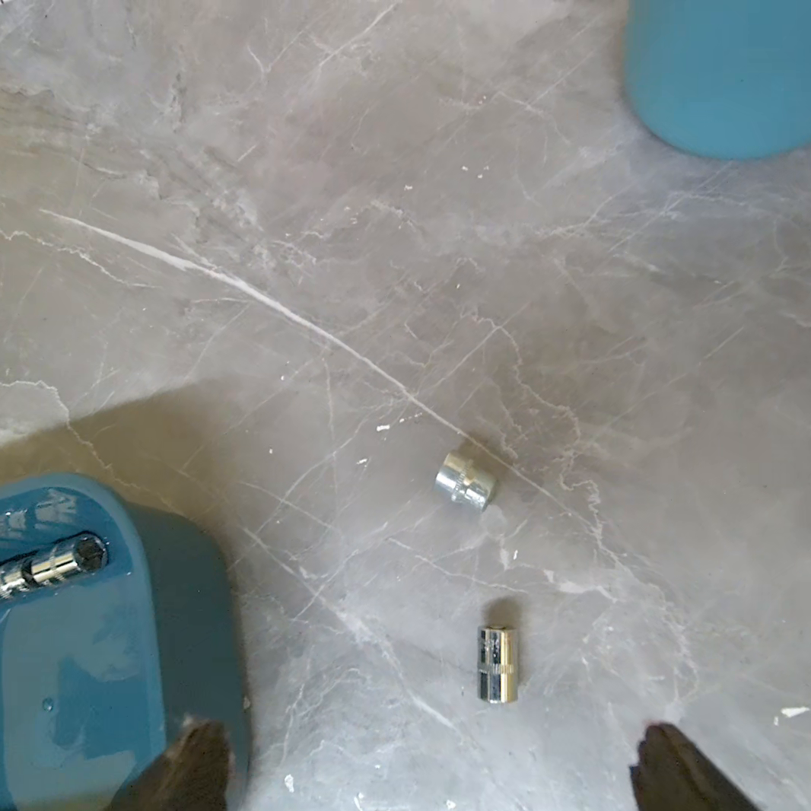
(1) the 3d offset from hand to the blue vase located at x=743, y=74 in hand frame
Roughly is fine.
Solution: 115 millimetres right, 121 millimetres up and 159 millimetres forward.
